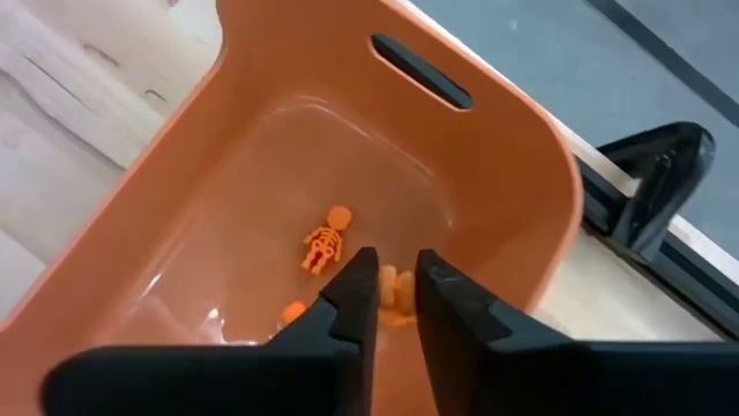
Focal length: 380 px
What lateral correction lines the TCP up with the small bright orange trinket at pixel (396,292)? Estimate: 0.2 cm left.
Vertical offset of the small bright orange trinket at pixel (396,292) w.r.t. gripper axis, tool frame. Roughly 0.4 cm down.
